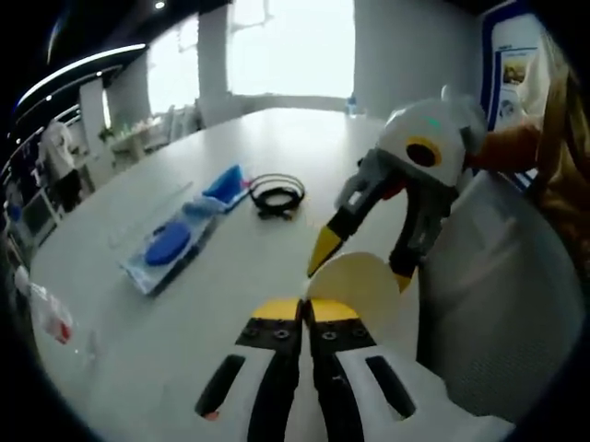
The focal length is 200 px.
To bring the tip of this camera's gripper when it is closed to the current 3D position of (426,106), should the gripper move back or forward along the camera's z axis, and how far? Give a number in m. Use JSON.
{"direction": "back", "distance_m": 0.026}

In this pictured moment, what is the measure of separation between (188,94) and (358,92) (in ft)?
8.93

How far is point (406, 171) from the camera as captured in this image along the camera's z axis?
0.480 ft

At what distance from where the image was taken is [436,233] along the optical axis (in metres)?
0.14

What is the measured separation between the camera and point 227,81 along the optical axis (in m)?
2.12

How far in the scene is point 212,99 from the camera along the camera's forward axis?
4.001 ft

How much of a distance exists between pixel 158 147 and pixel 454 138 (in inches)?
109.80

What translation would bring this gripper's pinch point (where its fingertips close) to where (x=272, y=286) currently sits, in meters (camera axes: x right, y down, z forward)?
(-0.038, 0.043, 0.123)

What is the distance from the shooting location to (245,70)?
198.3cm

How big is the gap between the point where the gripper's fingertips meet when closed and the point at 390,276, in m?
0.07

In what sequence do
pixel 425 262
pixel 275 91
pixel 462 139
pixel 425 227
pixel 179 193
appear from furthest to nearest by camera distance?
pixel 275 91
pixel 179 193
pixel 425 262
pixel 425 227
pixel 462 139

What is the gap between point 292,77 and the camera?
75.19 inches

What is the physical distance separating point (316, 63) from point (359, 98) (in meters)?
0.65

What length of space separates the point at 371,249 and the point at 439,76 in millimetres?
2222

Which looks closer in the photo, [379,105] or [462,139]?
[462,139]

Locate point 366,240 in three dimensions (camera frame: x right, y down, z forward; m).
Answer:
(0.108, 0.041, 0.318)

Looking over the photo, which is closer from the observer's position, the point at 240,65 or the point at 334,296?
the point at 334,296

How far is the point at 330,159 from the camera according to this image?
60.5 centimetres

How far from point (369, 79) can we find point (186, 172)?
2019mm

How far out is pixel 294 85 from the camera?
1960 millimetres

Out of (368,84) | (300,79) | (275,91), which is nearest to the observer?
(368,84)

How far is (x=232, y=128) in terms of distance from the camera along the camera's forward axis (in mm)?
1054

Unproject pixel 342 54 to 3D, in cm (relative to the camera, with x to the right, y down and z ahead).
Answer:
(43.7, -177.8, 157.1)

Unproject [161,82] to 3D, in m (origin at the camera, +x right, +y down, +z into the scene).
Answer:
(-2.740, -2.607, 2.358)

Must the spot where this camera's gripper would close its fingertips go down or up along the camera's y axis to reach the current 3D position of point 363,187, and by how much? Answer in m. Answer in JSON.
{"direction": "up", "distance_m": 0.076}

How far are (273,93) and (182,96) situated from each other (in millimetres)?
1885

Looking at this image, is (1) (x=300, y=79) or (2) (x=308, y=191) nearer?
(2) (x=308, y=191)
